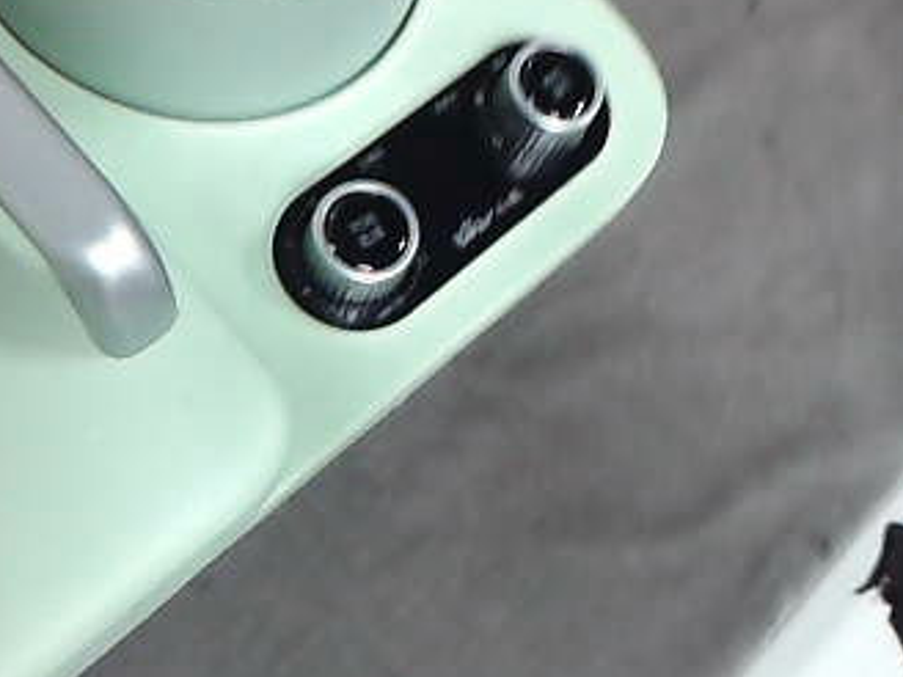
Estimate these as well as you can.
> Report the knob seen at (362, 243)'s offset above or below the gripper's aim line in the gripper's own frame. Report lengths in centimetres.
Shift 5.2 cm down.
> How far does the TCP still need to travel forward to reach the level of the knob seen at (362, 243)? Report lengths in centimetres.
Still 24.7 cm.
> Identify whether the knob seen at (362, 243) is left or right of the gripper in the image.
I'm going with left.
